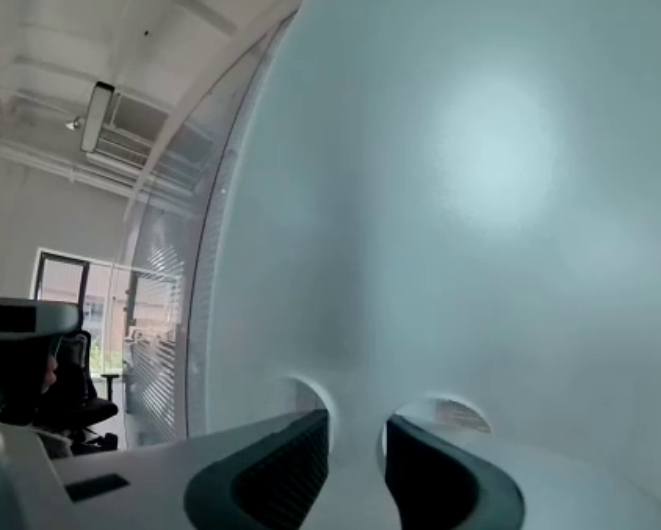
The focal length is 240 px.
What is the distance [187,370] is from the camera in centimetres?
50.8

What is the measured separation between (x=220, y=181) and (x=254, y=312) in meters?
0.428

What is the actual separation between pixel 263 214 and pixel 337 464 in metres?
0.448

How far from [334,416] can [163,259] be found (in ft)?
2.332

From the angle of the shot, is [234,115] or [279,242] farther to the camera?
[234,115]

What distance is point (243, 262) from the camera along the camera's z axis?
18.20 inches

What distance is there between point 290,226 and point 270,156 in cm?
21.2

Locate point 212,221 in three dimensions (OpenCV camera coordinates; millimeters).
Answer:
(-310, -116, 600)

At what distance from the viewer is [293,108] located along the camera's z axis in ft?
1.687

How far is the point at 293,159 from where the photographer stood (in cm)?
46.1

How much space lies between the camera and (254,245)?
45.5 cm

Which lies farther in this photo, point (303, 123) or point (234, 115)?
point (234, 115)

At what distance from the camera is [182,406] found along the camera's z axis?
48.9cm

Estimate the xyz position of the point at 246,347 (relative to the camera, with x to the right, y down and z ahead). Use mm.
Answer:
(-154, 145, 405)

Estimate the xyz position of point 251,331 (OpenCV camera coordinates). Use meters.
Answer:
(-0.144, 0.116, 0.407)

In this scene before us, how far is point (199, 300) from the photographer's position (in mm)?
541

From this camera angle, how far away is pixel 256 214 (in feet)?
1.576

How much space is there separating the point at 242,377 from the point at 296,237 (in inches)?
10.65

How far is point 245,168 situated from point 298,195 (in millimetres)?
236

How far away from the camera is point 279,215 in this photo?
0.439 m
